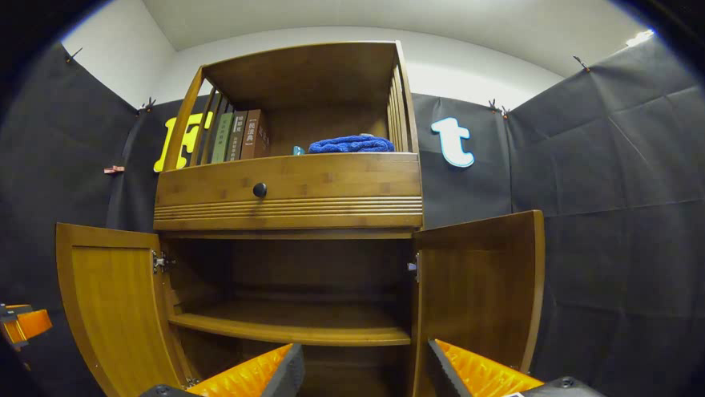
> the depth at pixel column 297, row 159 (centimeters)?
Around 31.3 centimeters.
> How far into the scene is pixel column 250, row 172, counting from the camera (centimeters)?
Around 31.1 centimeters.
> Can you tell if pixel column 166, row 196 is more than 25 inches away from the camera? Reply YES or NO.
NO.
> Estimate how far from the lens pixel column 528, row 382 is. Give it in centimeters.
Around 5.5 centimeters.
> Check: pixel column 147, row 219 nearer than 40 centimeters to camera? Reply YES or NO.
NO.
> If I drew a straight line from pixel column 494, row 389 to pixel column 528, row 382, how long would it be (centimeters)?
Around 1.5 centimeters.
